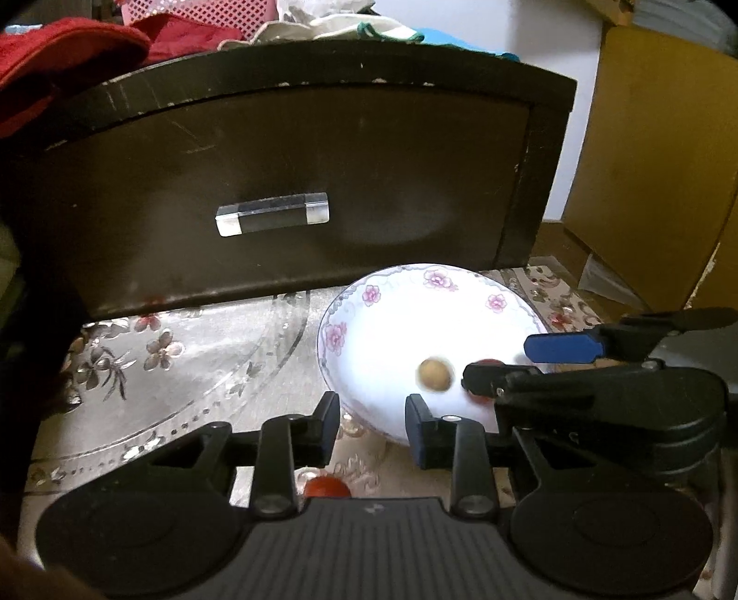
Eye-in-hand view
Q1. Give the depth of the point at [450, 377] relative to the camera. Measure in millimeters. Return JSON.
A1. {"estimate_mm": 254}

Q2. How far away does the point at [535, 174] sit from the point where this was shot in millimeters? Return JSON.
A2. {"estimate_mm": 294}

Q3. What distance is the point at [260, 360] from the camera at in millimeters? Return JSON.
A3. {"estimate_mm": 272}

